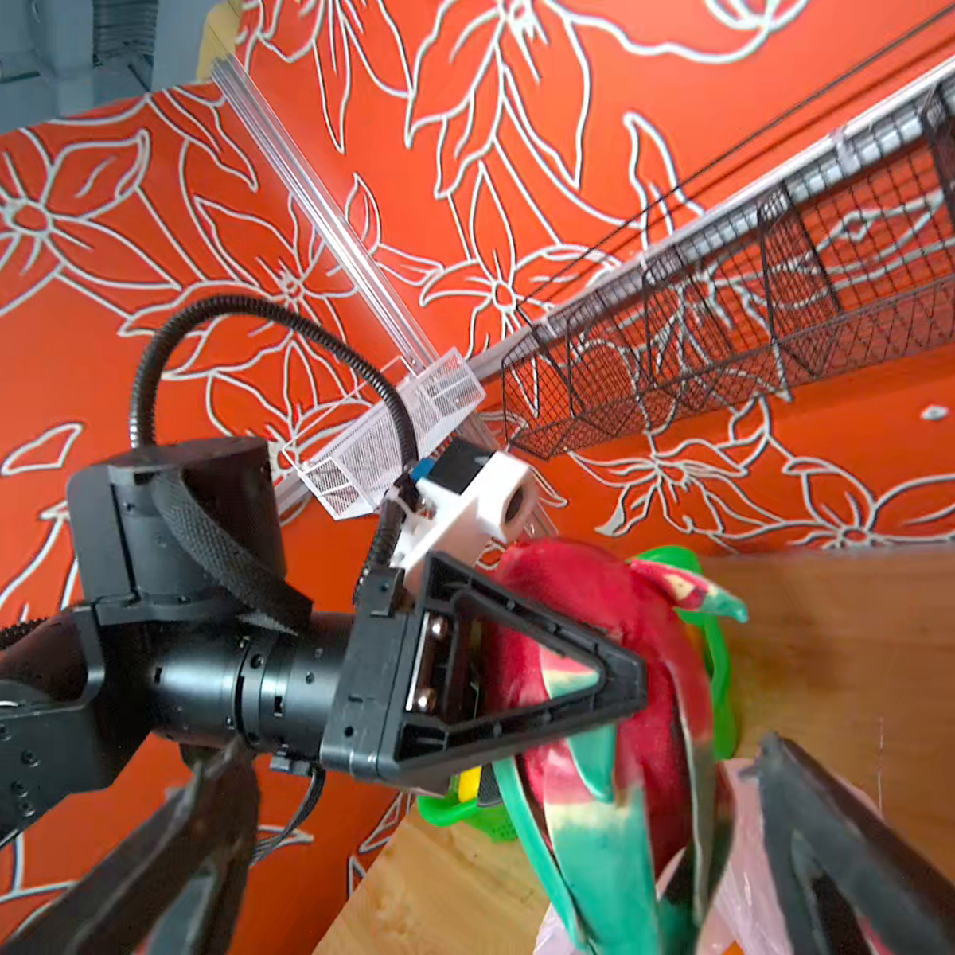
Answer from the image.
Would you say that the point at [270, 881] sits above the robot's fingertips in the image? no
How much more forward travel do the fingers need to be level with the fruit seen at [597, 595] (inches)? 3.5 inches
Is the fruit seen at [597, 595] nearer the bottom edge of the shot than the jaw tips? no
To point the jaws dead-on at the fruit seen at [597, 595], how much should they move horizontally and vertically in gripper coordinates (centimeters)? right 3.4 centimeters, down 3.9 centimeters
